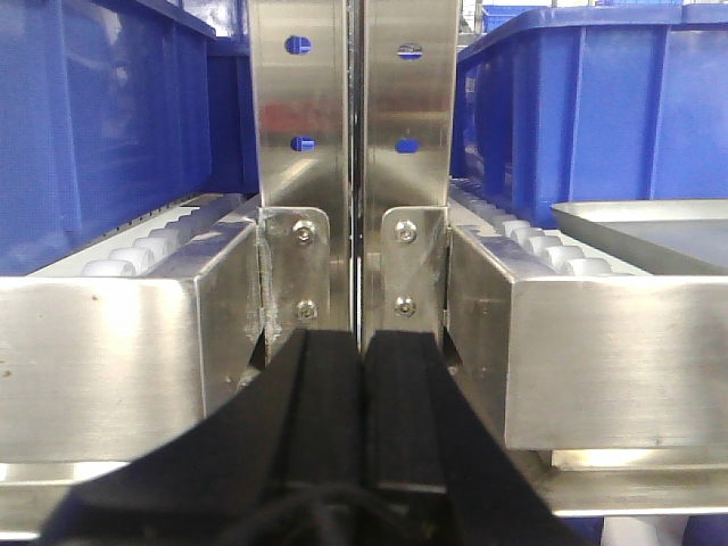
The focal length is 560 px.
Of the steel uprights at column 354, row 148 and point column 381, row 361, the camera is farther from the steel uprights at column 354, row 148.
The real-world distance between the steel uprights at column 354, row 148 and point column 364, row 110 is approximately 2.1 cm.
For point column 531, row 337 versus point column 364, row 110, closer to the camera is point column 531, row 337.
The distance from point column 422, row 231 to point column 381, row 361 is 21.8 cm.
